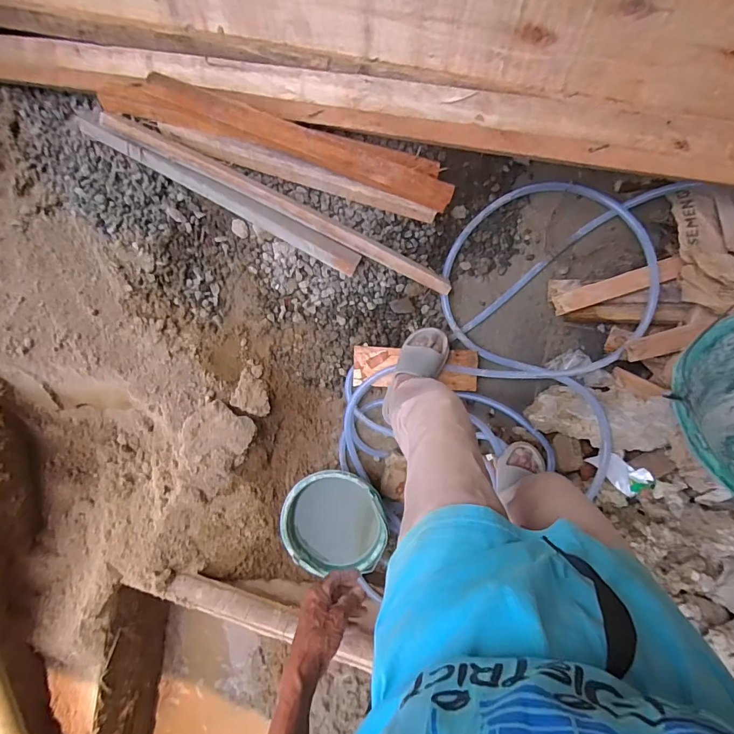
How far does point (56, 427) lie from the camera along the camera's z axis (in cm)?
109.5

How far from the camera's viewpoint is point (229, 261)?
1.11m

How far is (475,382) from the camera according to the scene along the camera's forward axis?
44.54 inches

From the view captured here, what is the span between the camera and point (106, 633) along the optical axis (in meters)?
1.06

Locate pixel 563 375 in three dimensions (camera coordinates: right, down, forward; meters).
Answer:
(0.508, 0.023, 1.081)

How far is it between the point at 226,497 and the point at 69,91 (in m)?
1.13

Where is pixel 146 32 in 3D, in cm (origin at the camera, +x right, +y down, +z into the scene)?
(-52.1, -79.0, 99.1)

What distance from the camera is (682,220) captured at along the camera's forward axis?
0.95 metres

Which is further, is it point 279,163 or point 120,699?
point 120,699

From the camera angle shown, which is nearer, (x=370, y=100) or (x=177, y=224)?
(x=370, y=100)

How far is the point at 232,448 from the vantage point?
1.07 meters

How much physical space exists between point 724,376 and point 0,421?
1450 mm

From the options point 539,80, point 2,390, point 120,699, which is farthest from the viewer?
point 120,699

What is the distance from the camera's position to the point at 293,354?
3.828 ft

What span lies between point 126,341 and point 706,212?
1382 millimetres

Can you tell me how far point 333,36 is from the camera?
3.009 feet

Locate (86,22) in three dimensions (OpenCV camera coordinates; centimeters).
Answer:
(-67.1, -82.3, 100.4)

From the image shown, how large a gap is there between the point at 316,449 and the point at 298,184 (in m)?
0.72

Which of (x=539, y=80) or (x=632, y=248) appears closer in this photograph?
(x=539, y=80)

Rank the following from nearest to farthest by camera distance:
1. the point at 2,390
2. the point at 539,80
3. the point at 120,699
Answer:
the point at 539,80 → the point at 2,390 → the point at 120,699

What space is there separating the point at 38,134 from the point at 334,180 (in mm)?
788

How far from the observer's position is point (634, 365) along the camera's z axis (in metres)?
1.11

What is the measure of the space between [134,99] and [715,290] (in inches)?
53.04
